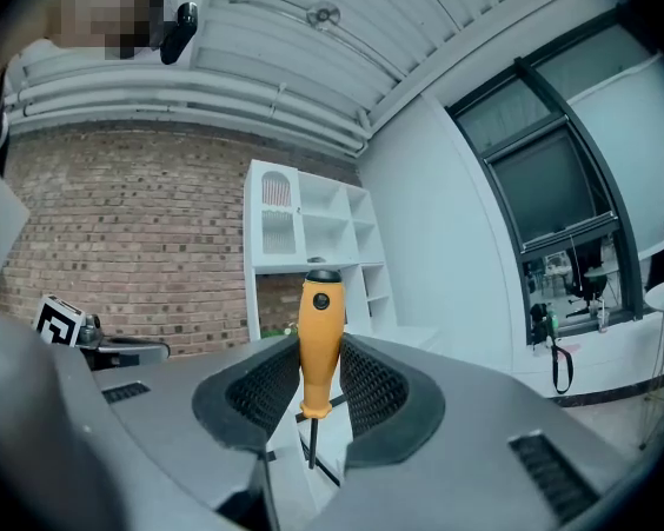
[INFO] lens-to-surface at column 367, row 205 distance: 147 centimetres
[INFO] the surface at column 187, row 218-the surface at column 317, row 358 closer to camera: The surface at column 317, row 358
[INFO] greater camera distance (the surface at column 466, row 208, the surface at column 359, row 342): The surface at column 466, row 208
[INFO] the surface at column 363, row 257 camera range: 149 centimetres
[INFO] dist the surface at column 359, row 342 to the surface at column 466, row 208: 147 centimetres
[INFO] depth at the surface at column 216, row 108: 94 centimetres
